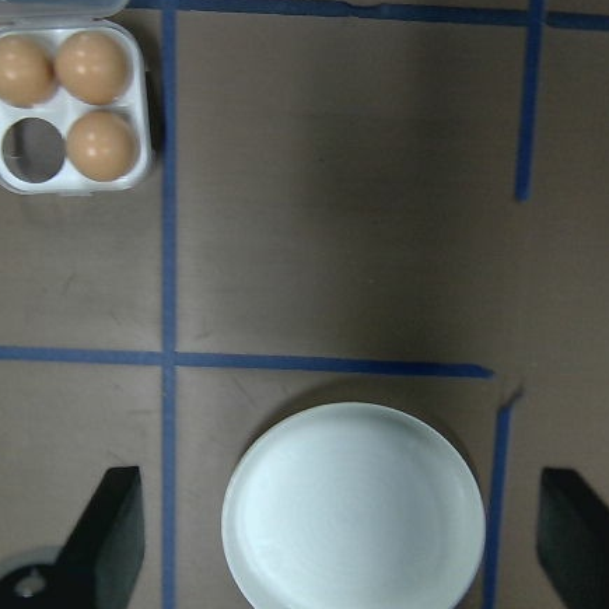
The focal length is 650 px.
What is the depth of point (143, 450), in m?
0.466
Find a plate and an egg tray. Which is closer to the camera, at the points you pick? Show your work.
Plate: at (354, 507), depth: about 46.7 cm
Egg tray: at (62, 108), depth: about 40.2 cm
Compare the depths: 40.2 < 46.7
Closer: egg tray
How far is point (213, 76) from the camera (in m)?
0.428
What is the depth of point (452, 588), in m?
0.468
